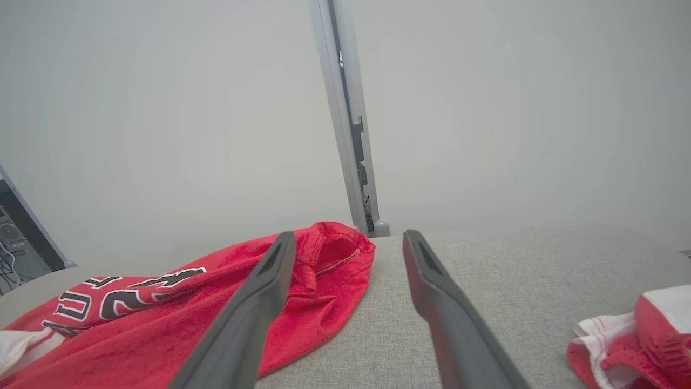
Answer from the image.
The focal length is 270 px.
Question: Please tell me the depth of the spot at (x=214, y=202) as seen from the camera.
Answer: 70.6 centimeters

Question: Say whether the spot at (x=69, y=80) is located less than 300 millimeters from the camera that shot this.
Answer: no

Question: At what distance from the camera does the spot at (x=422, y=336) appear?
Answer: 21.6 centimeters

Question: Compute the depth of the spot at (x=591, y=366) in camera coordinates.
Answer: 15.7 centimeters

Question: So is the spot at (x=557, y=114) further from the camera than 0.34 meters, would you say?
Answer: yes

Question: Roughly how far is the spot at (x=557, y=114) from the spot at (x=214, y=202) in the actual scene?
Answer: 81.0 centimeters

